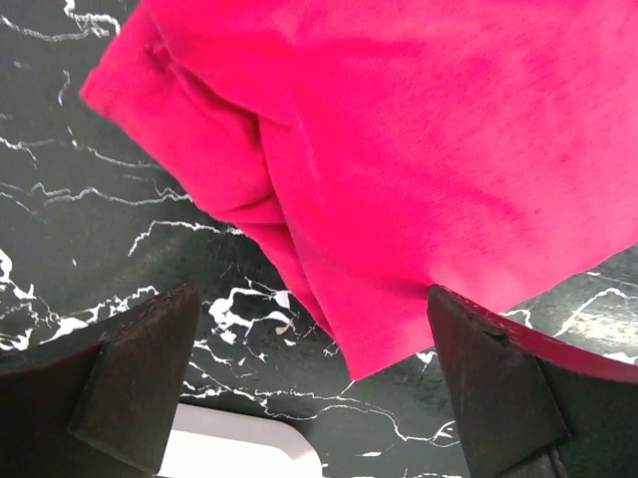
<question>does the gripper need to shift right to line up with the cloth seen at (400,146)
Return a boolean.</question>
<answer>true</answer>
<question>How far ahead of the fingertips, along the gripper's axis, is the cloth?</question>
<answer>3.1 centimeters</answer>
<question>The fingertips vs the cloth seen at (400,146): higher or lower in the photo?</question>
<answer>lower</answer>
